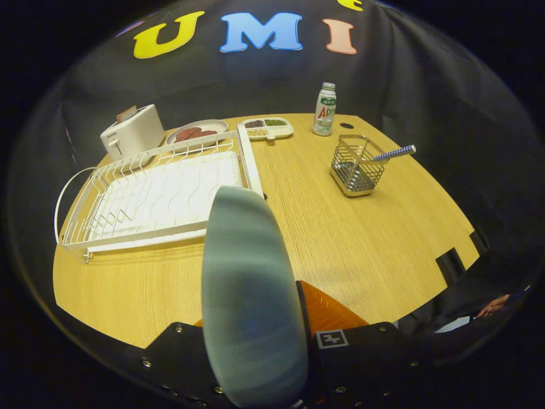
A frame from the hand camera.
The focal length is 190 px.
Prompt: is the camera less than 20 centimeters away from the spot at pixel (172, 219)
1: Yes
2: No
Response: 2

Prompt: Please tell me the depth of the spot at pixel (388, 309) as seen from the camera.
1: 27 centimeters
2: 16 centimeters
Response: 2

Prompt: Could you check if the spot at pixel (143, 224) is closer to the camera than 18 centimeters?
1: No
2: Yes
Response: 1

